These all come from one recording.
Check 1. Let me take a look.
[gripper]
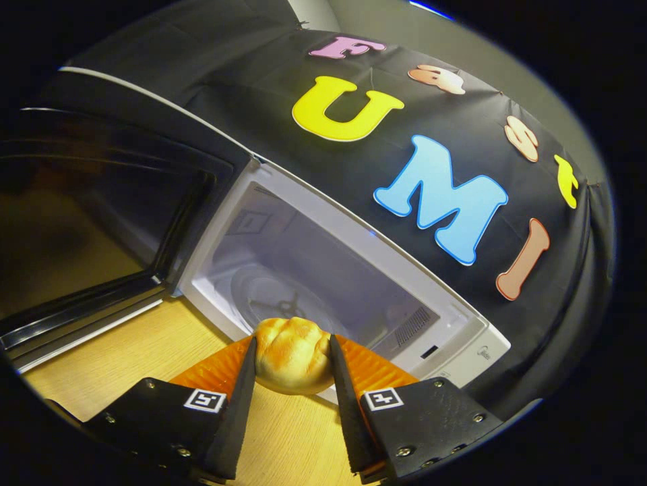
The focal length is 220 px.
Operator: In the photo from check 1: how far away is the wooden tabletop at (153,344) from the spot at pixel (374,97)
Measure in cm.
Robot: 81.1
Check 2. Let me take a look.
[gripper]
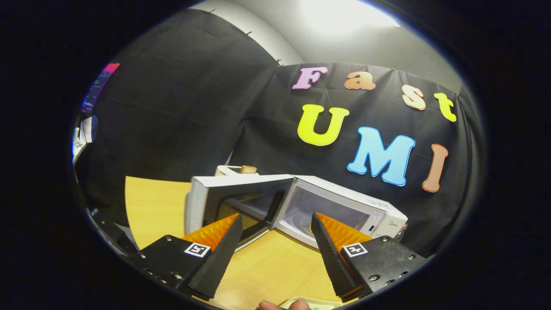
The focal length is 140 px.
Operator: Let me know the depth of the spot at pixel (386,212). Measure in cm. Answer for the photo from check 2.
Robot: 24.7
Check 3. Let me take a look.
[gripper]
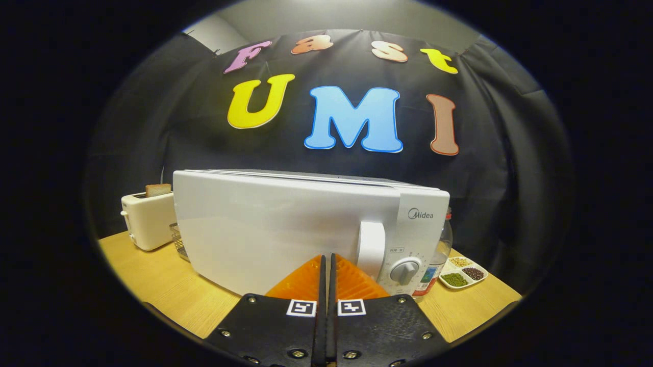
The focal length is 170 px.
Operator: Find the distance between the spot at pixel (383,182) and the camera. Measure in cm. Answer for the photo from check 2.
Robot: 51.9
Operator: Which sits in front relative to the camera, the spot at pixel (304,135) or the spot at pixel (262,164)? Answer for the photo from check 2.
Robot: spot at pixel (304,135)
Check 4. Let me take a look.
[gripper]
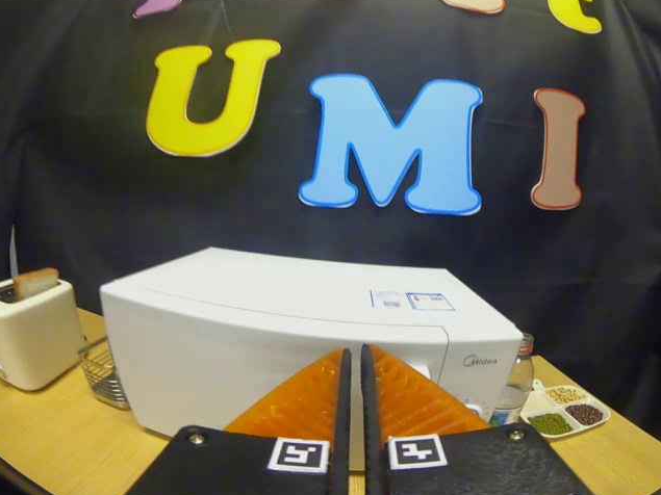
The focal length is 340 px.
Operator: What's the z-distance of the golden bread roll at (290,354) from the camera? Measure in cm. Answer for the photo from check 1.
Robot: 11.5
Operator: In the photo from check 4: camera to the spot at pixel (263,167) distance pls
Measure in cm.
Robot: 59.6
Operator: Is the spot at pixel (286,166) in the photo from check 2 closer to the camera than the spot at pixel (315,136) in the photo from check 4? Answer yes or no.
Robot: no
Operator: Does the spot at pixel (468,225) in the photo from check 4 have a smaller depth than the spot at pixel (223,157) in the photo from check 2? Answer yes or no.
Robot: yes
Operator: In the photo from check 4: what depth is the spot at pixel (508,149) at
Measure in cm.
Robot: 54.6
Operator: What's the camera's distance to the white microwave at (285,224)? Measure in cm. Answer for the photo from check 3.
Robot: 15.0
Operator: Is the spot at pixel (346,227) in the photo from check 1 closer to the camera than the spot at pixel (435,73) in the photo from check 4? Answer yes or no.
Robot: yes
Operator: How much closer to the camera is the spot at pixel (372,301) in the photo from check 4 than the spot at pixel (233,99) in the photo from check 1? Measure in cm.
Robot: 22.1
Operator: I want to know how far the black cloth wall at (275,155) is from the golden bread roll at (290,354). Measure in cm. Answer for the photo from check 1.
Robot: 56.7
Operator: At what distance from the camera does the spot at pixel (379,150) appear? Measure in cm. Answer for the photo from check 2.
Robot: 55.3
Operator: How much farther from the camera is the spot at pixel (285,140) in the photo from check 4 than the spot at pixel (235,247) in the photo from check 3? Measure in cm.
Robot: 42.0
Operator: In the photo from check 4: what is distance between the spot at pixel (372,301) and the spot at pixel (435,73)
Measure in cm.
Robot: 50.6
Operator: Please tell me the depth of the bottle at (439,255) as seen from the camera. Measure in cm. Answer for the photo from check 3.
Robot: 20.2
